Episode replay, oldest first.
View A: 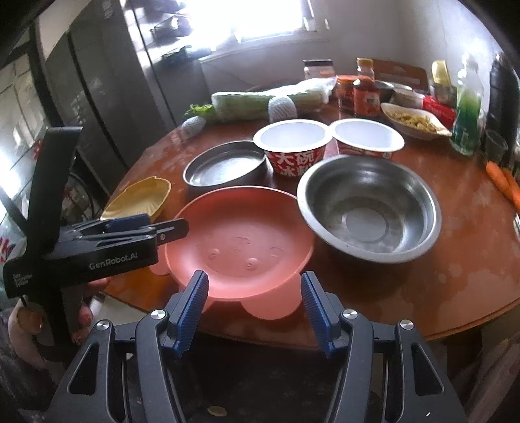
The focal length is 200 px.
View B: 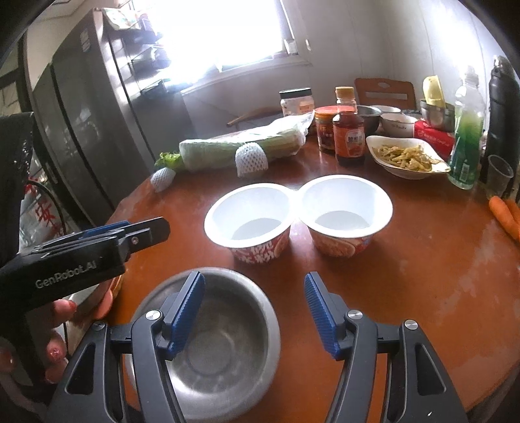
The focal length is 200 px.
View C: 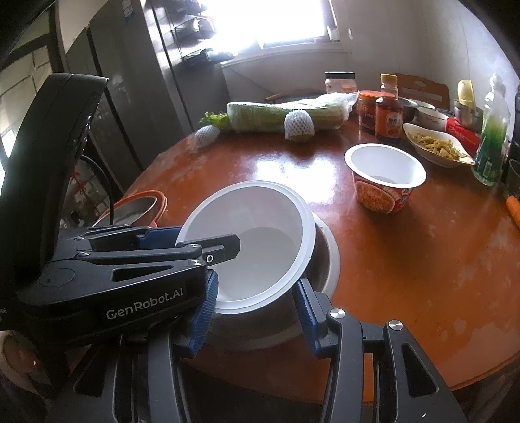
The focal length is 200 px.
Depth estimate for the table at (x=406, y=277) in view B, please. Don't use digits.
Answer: sixteen centimetres
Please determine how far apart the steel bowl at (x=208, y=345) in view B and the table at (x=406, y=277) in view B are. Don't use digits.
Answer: twenty-two centimetres
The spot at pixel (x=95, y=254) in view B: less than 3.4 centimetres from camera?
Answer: no
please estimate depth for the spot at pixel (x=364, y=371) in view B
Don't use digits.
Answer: four centimetres
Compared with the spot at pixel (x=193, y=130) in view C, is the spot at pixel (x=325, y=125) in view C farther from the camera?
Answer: no
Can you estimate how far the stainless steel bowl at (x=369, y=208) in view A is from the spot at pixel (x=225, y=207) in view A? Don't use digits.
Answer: seventeen centimetres
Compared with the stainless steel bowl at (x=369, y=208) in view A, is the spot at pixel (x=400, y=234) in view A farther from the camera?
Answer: no
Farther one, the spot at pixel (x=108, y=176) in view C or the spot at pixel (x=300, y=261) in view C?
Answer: the spot at pixel (x=108, y=176) in view C
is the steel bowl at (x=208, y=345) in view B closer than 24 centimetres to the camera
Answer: yes
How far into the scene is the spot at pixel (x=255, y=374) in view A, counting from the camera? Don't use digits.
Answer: twenty-two centimetres
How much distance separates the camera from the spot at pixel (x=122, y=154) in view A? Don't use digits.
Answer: one hundred three centimetres
